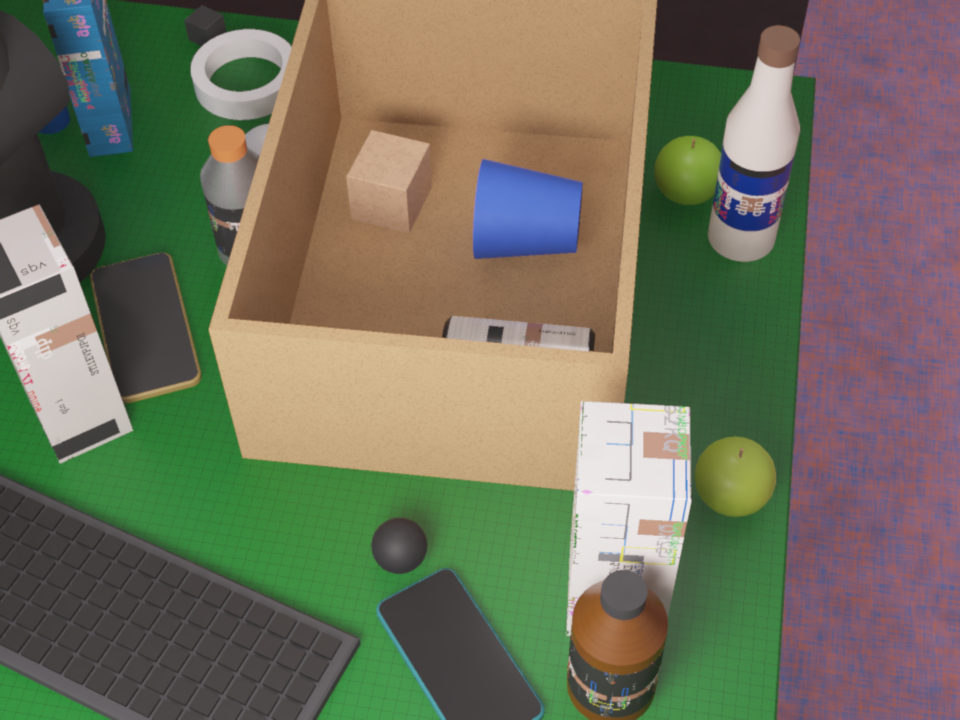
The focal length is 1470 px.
The distance between the lens and the box near 55,339 is 1.08 m.
The camera depth at pixel 581,306 is 1.27 m.
The estimated depth of the phone near 456,652 from the camera is 1.08 m.
